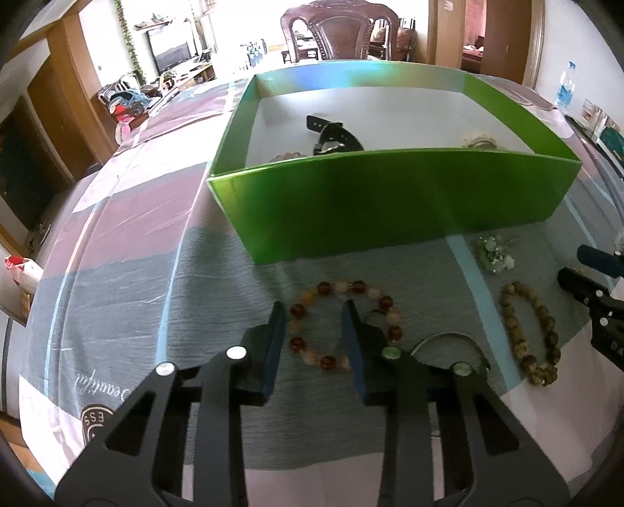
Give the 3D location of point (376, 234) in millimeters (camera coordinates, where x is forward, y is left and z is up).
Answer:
(139, -38, 8)

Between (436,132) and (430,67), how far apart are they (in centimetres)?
9.2

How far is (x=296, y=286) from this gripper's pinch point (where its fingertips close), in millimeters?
19

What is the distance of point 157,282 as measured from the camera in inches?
6.11

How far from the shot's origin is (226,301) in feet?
0.462

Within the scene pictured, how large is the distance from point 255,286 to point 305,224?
0.170ft

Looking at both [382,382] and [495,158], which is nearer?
[382,382]

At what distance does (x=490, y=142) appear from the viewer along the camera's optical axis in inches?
6.20

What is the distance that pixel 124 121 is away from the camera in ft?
5.976

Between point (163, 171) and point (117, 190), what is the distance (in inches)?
3.50

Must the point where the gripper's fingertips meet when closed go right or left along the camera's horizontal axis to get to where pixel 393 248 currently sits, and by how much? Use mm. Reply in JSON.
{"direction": "right", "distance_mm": 53}

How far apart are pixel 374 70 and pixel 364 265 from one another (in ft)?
0.763

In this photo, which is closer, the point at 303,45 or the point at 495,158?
the point at 495,158

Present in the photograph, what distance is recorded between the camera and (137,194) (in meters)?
0.231

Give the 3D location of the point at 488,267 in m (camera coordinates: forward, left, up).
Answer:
(0.132, -0.122, -0.014)

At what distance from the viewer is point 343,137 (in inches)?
8.31

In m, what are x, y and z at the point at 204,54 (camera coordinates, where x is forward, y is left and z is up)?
(3.376, 2.236, 3.996)

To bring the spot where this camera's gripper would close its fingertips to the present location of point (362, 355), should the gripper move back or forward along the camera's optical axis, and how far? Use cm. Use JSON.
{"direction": "back", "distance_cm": 5.3}

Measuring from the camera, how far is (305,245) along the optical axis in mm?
141

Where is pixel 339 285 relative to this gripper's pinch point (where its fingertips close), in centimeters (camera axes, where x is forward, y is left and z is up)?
(0.9, -1.6, 1.3)

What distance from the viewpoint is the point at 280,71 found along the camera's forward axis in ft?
0.699

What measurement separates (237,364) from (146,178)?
290 millimetres

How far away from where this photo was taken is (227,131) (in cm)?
12.1

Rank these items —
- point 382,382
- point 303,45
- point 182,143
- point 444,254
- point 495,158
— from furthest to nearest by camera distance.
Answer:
point 303,45, point 182,143, point 444,254, point 495,158, point 382,382

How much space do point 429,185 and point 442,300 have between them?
2.70 inches

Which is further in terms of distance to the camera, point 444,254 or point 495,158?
point 444,254

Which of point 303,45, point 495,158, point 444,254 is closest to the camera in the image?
point 495,158
